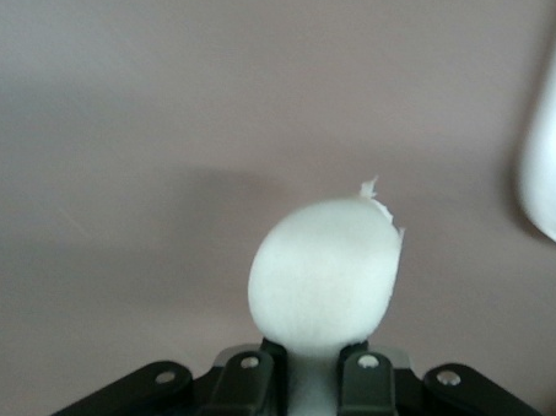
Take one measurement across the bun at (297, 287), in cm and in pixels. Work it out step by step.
Real size ≈ 4.0 cm
Endpoints: (251, 267), (380, 323)
Size in pixels = √((380 - 251)² + (323 - 267)²) = 141 px
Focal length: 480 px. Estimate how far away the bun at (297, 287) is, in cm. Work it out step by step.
Depth = focal length × real size / size in pixels = 480 × 4.0 / 141 = 13.6 cm
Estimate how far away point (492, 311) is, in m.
0.24
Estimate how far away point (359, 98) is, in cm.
22.2
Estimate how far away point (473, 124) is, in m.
0.23
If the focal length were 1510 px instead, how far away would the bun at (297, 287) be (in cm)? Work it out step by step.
Depth = focal length × real size / size in pixels = 1510 × 4.0 / 141 = 42.8 cm
